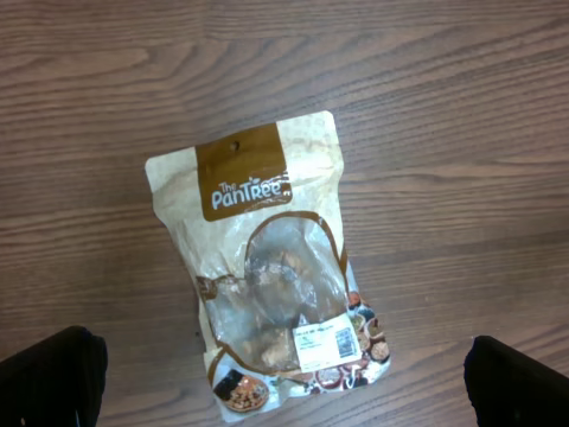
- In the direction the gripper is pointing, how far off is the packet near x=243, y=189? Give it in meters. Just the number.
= 0.199
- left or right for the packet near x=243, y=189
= left
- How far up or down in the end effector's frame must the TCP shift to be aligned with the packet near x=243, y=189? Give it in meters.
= down 0.039
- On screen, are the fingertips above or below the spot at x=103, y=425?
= above
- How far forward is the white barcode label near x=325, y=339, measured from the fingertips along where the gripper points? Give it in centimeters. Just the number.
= 15.7
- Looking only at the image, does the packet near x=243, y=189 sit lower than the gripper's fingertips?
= no
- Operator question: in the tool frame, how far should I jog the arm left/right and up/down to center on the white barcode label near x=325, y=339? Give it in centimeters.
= right 3.3 and down 14.9
